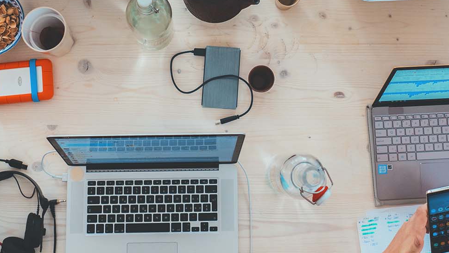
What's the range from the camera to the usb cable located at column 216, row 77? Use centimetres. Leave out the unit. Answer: 102.5
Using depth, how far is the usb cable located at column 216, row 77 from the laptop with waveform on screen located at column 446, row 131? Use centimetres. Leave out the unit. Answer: 46.6
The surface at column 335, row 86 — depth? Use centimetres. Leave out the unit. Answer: 104.4
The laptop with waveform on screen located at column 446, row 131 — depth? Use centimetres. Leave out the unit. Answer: 101.0
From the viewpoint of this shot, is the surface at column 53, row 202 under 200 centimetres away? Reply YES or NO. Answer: YES
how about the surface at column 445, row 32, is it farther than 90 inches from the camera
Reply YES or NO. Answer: NO
